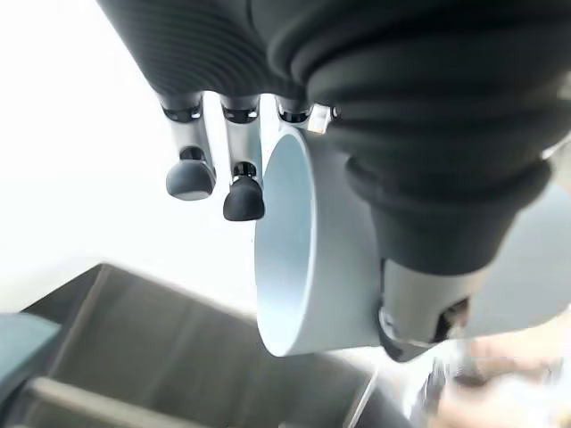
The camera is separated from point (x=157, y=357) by 28.3 cm.
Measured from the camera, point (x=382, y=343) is 10.0 cm away.
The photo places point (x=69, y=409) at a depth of 16.8 cm.
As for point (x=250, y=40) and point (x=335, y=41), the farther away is point (x=250, y=40).
